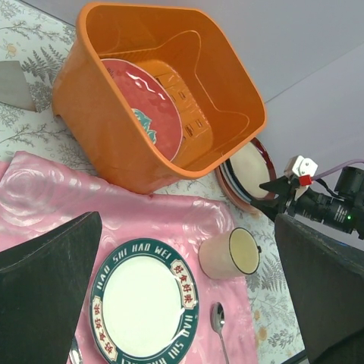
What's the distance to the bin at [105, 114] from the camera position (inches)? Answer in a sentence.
In camera coordinates, the bin at [105, 114] has a depth of 15.5 in.
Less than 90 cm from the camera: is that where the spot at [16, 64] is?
yes
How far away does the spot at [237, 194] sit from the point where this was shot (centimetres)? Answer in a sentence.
From the viewpoint of this photo, the spot at [237, 194] is 70.0 cm away.
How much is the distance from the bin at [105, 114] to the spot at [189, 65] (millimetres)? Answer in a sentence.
A straight line from the bin at [105, 114] to the spot at [189, 65] would be 368 mm long.
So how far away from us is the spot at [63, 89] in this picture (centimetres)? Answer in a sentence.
The distance from the camera to the spot at [63, 89] is 43.5 cm.
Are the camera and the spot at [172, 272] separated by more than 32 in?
no
